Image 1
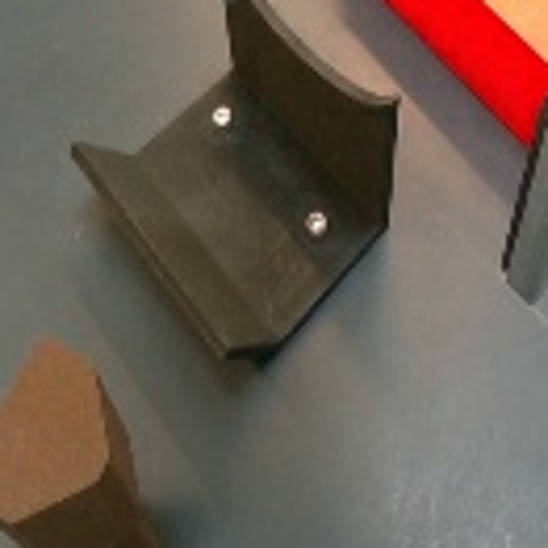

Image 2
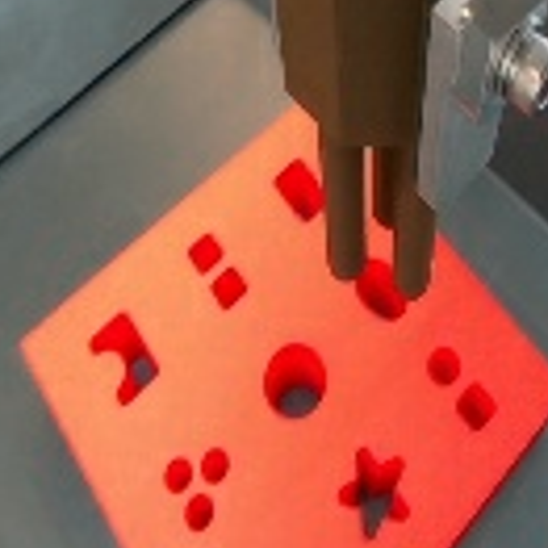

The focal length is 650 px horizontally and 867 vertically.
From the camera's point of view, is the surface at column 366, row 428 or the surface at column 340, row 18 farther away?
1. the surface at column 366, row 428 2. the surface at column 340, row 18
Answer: 1.
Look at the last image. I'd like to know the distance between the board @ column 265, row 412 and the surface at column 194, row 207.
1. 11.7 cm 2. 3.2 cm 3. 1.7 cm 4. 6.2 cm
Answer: 1.
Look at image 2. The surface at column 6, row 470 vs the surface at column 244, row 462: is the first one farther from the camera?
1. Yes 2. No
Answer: 1.
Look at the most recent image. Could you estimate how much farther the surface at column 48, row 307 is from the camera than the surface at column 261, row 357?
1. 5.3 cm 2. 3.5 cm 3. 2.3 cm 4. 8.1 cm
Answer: 4.
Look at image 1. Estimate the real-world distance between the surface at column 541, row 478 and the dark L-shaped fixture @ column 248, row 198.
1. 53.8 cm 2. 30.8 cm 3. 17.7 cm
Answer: 3.
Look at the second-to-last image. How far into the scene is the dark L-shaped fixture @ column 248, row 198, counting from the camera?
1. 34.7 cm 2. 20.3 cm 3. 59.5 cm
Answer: 1.
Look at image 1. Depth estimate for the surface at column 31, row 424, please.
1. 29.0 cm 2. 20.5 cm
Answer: 2.
